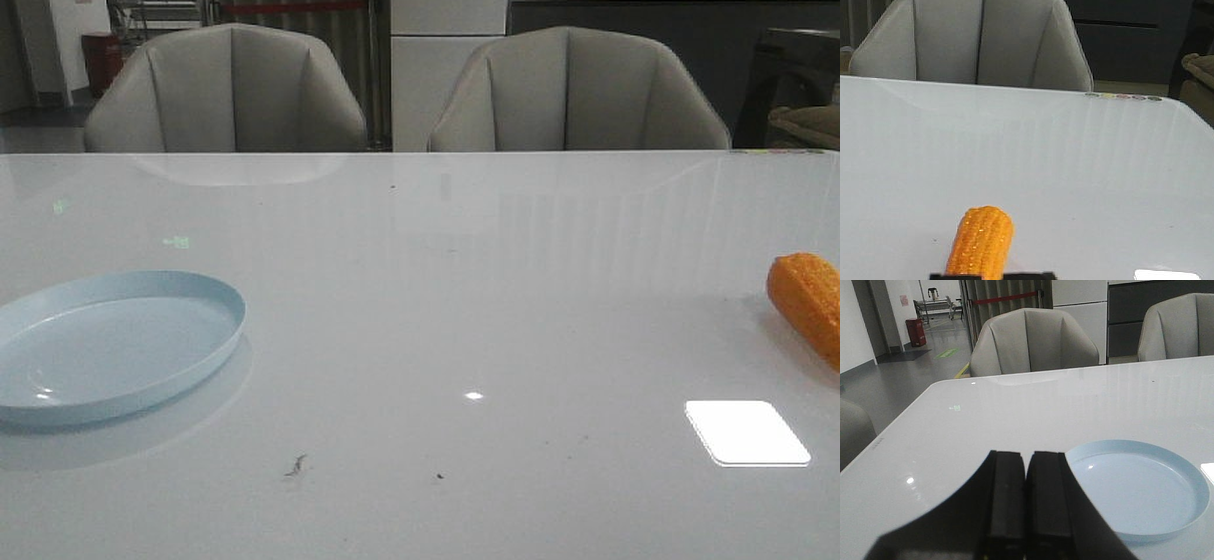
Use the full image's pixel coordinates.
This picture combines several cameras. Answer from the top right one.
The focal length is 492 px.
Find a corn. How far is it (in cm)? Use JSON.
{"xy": [980, 241], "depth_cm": 37.8}
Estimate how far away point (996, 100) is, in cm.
81.1
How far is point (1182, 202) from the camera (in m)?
0.55
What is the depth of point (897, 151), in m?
0.61
